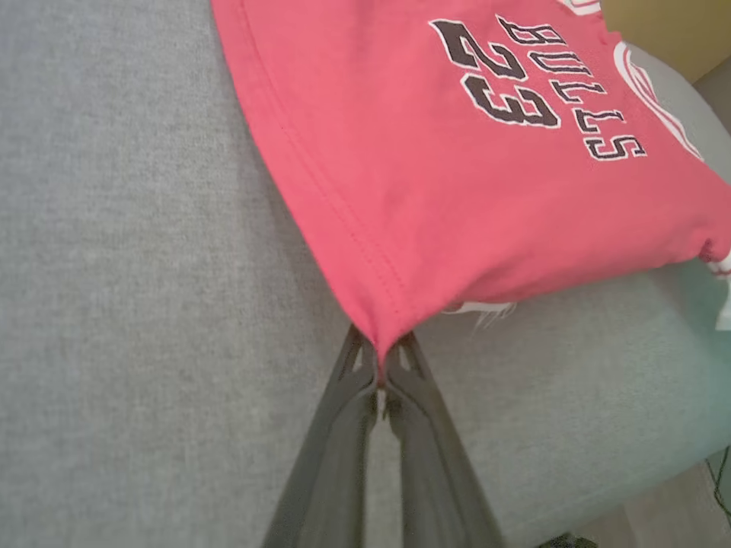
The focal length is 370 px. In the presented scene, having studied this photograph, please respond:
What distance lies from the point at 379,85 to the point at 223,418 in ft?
0.583

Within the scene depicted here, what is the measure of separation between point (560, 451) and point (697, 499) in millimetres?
788

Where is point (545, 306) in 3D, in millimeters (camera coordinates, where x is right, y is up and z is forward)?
(102, -18, 206)

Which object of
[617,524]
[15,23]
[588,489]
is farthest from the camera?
[617,524]

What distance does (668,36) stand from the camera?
0.612 meters

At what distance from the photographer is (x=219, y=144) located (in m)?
0.165

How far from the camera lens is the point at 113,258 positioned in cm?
13.5

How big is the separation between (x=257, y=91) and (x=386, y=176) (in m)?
0.070

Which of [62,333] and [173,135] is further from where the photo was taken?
[173,135]

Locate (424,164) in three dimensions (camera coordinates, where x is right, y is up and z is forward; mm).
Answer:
(29, 53, 183)

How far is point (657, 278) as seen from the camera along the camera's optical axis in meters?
0.259

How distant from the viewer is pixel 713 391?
256 millimetres

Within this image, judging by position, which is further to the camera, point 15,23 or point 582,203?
point 582,203

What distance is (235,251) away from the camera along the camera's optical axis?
15.1 centimetres

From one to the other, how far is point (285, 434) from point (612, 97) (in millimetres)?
361

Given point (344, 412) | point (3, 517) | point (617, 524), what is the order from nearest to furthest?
point (344, 412), point (3, 517), point (617, 524)

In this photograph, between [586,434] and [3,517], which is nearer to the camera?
[3,517]

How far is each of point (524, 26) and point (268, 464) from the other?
14.52 inches

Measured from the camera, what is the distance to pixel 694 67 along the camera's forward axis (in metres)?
0.680

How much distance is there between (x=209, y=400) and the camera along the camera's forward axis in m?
0.132

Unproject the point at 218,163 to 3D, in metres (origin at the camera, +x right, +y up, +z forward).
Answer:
(-0.062, 0.047, 0.162)

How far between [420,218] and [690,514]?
883mm

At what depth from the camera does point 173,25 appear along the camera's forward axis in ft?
0.596
